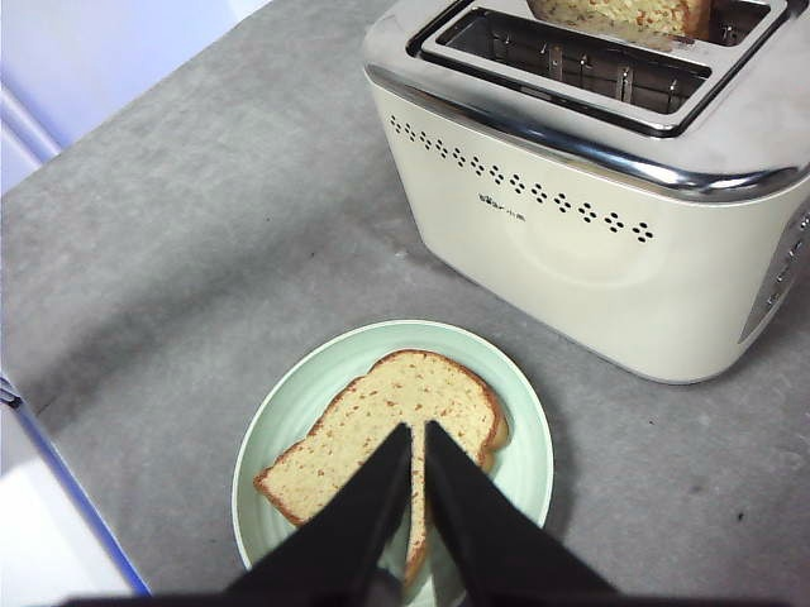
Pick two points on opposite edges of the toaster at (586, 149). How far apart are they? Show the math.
Physical size ~ 18.2 cm
Edge pixels: (586, 29), (586, 347)
Size in pixels = 347 - 29 = 318 px
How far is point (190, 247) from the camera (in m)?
0.54
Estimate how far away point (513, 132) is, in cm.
26.7
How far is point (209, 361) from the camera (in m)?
0.46
